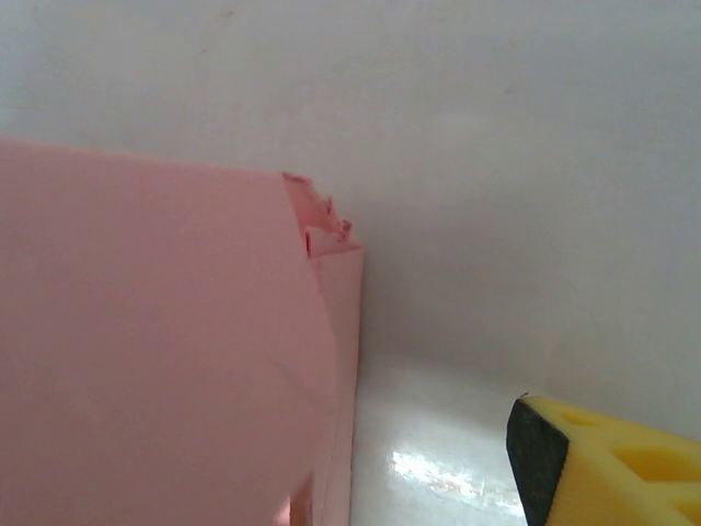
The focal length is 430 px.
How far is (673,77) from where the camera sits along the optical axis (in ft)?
0.302

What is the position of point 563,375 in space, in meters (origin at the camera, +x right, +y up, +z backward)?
(0.052, -0.027, -0.103)

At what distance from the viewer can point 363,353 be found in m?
0.118

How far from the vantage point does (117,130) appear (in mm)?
137

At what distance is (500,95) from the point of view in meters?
0.103

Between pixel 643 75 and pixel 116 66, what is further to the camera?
pixel 116 66

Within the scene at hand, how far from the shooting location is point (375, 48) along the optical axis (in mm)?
111

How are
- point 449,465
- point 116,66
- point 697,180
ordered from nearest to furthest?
point 697,180 → point 449,465 → point 116,66

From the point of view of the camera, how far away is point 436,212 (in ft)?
0.358

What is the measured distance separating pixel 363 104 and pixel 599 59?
56 millimetres

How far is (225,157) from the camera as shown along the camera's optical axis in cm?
12.6

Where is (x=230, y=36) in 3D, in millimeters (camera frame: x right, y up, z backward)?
(-34, 65, -123)

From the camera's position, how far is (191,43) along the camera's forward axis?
0.127m

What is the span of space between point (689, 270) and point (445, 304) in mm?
54

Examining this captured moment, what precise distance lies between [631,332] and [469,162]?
0.179ft

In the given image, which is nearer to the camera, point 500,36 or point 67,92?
point 500,36

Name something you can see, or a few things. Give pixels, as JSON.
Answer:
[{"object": "pink box wall", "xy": [164, 351]}]

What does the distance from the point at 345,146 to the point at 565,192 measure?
0.056m
